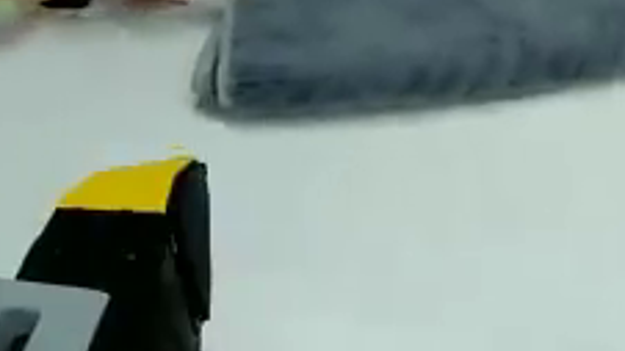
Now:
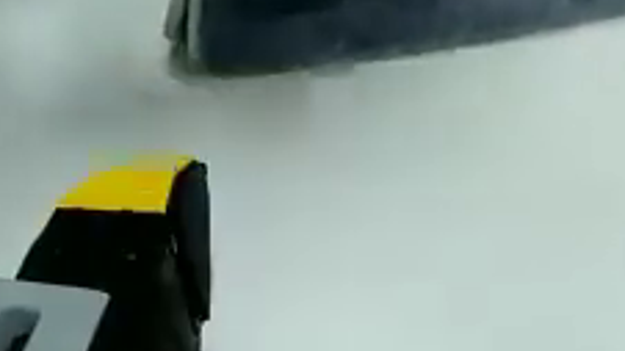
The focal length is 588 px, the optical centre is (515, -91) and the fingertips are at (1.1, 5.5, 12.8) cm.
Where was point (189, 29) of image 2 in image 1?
[219, 70]
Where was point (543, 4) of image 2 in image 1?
[616, 41]
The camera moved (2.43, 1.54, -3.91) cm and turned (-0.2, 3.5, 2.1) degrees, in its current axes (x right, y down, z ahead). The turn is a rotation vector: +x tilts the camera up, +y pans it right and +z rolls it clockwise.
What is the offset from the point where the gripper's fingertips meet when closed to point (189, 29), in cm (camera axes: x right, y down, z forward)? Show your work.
In image 1: (219, 70)
Lens distortion: too large to triangulate
Depth by eye ≈ 27.1 cm
Right of the camera ≈ -17.2 cm
Down from the camera ≈ 6.3 cm
From the fingertips = (right, down, depth) − fingertips = (-17.2, 6.3, 27.1) − (1.1, 5.5, 12.8) = (-18.3, 0.8, 14.3) cm
If I closed now, would that point be between the fingertips? no
